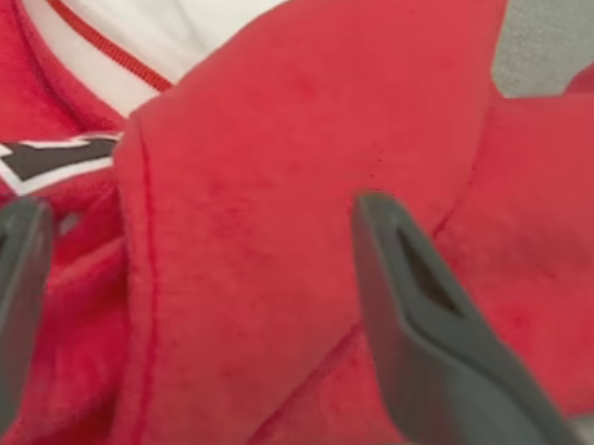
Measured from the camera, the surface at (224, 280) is 12.3 cm away.
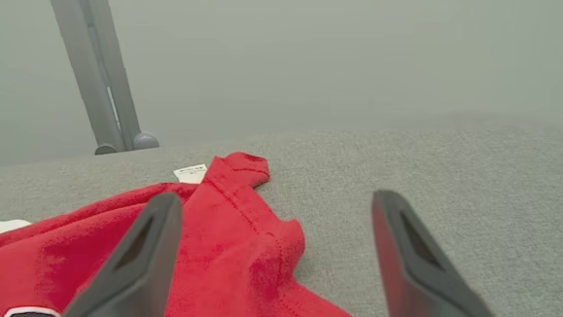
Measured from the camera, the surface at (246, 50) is 71.2 cm away.
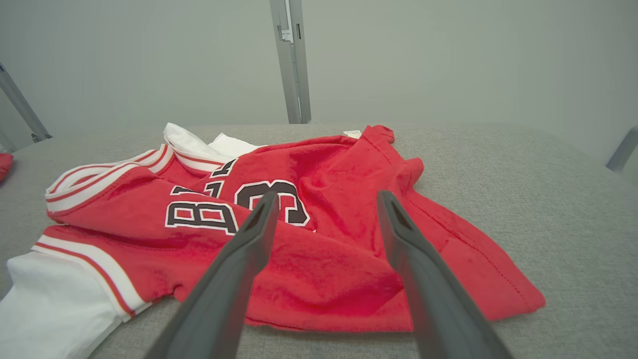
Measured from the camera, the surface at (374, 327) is 14.5 cm away.
